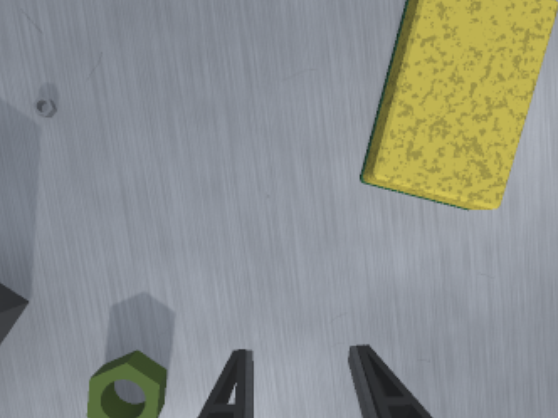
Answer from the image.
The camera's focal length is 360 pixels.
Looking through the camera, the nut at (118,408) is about 19.7cm away.
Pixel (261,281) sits 21.6cm from the camera.
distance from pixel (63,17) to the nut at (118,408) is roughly 22.6cm
